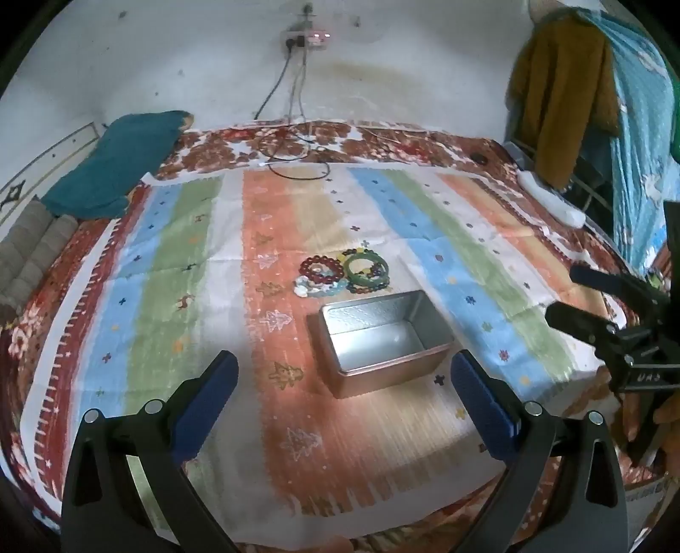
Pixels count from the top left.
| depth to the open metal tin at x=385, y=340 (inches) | 13.5 |
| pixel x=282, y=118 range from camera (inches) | 35.9 |
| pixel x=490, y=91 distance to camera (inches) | 37.0 |
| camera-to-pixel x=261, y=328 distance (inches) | 12.9 |
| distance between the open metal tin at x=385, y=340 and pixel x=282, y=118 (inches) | 39.1 |
